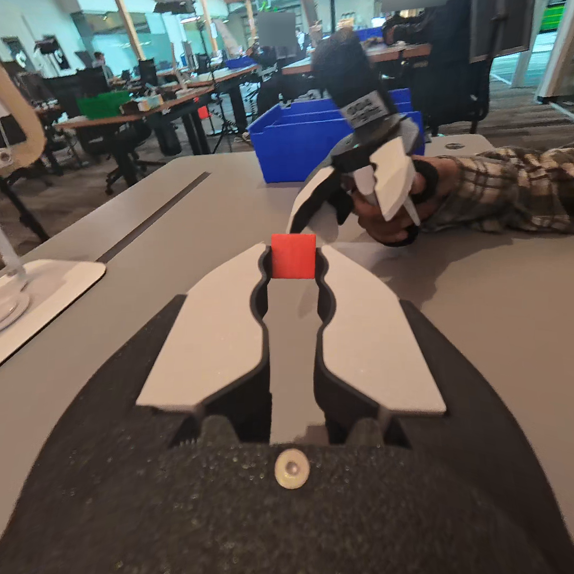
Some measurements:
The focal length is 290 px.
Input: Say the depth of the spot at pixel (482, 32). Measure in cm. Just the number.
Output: 125.9
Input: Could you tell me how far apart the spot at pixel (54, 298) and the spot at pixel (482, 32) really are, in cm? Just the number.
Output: 192.5
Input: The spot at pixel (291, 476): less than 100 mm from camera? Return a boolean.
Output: true
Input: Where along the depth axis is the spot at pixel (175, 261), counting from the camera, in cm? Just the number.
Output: 39.3
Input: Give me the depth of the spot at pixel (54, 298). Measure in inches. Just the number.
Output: 14.4
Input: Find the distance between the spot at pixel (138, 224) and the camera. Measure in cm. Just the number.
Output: 50.2
